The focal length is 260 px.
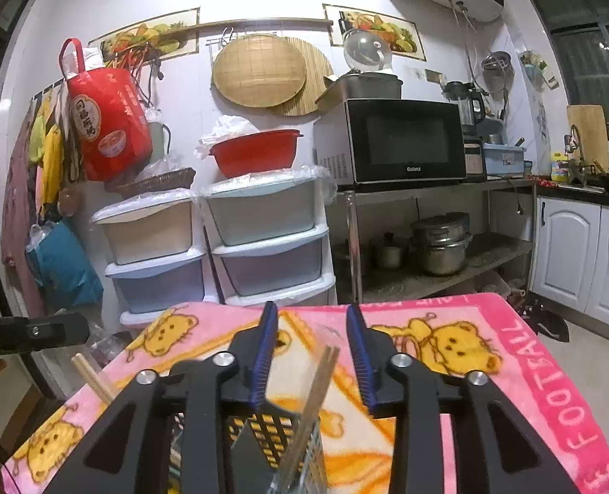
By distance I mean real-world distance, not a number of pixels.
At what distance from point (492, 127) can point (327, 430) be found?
1446 mm

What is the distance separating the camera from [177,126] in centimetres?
85.8

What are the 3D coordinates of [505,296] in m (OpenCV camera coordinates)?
(0.933, 0.235, 0.934)

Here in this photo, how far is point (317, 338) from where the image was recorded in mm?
442

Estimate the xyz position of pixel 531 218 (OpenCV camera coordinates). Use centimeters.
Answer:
(126.2, -15.8, 104.1)

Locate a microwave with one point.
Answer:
(403, 141)

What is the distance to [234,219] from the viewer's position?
26.54 inches

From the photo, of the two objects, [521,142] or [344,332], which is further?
[521,142]

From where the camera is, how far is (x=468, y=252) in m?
1.078

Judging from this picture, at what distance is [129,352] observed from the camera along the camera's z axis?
42.9 centimetres

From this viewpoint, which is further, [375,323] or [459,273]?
[459,273]

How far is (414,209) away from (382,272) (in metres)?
0.417

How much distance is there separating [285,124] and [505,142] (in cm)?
115.2

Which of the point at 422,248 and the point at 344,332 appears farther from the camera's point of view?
the point at 422,248

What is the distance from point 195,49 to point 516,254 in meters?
1.758

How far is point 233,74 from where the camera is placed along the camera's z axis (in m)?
0.837

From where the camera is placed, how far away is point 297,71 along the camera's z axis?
0.893 meters

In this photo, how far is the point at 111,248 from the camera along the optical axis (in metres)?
0.639
